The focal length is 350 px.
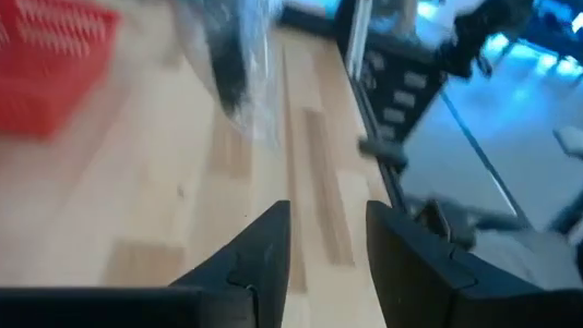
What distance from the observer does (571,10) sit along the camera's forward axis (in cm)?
363.6

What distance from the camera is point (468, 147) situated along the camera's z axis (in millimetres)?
2253

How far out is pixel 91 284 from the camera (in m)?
0.215

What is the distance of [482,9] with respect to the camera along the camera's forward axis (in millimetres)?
593

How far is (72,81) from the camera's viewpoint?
27.3 cm

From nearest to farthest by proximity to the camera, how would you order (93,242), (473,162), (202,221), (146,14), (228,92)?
(228,92)
(93,242)
(202,221)
(146,14)
(473,162)

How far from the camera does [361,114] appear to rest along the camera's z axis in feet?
1.511

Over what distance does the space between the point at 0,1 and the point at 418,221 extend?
426mm

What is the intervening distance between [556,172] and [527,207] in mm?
682

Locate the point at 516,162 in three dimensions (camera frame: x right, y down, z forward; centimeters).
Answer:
(150.5, -0.8, 230.2)

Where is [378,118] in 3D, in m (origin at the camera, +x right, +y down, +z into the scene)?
(0.175, -0.093, 0.707)

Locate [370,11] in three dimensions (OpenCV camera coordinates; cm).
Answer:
(12.6, -24.4, 55.3)

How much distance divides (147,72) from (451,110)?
2618 mm

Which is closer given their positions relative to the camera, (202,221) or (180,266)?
(180,266)

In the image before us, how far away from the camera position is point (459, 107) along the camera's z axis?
2.680m

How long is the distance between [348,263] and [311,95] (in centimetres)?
24.3

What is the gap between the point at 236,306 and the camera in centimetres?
4.6

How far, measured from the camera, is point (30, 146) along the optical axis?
27.2 centimetres

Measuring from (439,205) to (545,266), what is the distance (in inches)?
20.13

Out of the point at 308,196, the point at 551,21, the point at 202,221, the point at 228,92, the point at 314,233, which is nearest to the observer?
the point at 228,92

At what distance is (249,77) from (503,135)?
291.3 cm

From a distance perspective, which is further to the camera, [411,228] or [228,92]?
[228,92]

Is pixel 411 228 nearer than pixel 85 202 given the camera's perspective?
Yes
